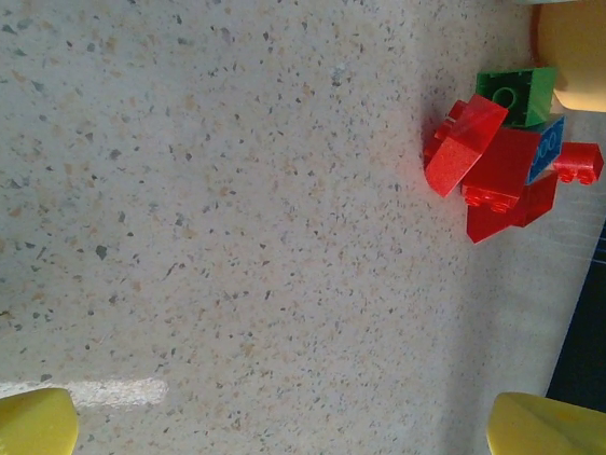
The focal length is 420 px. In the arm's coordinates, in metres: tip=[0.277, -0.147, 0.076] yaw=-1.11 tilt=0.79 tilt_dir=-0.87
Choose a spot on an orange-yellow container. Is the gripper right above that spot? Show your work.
Orange-yellow container: at (575, 40)
Spot straight below the gripper: (142, 319)
Gap right in the image: about 0.289 m
Gap up in the image: about 0.113 m
Image right, in the arm's axes = (cos(yaw), sin(yaw)) = (cos(-1.11), sin(-1.11)) = (0.445, -0.896)
Image up, in the arm's axes = (-sin(yaw), cos(yaw)) = (0.896, 0.445)
Move = gap right * image right + gap up * image up = 0.289 * (0.445, -0.896) + 0.113 * (0.896, 0.445) = (0.230, -0.209) m
Goal = tip + move = (0.277, -0.147) + (0.230, -0.209) = (0.507, -0.356) m
Distance to move = sqrt(0.230^2 + (-0.209)^2) = 0.311 m
Lined up (within 0.02 m)? 0.311 >= 0.02, so no
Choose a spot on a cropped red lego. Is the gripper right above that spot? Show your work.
Cropped red lego: at (463, 137)
Spot straight below the gripper: (142, 319)
Gap right in the image: about 0.160 m
Gap up in the image: about 0.055 m
Image right, in the arm's axes = (cos(yaw), sin(yaw)) = (cos(-1.11), sin(-1.11)) = (0.445, -0.896)
Image up, in the arm's axes = (-sin(yaw), cos(yaw)) = (0.896, 0.445)
Move = gap right * image right + gap up * image up = 0.160 * (0.445, -0.896) + 0.055 * (0.896, 0.445) = (0.120, -0.119) m
Goal = tip + move = (0.277, -0.147) + (0.120, -0.119) = (0.397, -0.266) m
Distance to move = sqrt(0.120^2 + (-0.119)^2) = 0.169 m
Lined up (within 0.02 m)? 0.169 >= 0.02, so no
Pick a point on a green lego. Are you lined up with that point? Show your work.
Green lego: at (523, 91)
Spot straight below the gripper: (142, 319)
Gap right in the image: about 0.225 m
Gap up in the image: about 0.080 m
Image right, in the arm's axes = (cos(yaw), sin(yaw)) = (cos(-1.11), sin(-1.11)) = (0.445, -0.896)
Image up, in the arm's axes = (-sin(yaw), cos(yaw)) = (0.896, 0.445)
Move = gap right * image right + gap up * image up = 0.225 * (0.445, -0.896) + 0.080 * (0.896, 0.445) = (0.172, -0.166) m
Goal = tip + move = (0.277, -0.147) + (0.172, -0.166) = (0.449, -0.313) m
Distance to move = sqrt(0.172^2 + (-0.166)^2) = 0.239 m
Lined up (within 0.02 m)? 0.239 >= 0.02, so no
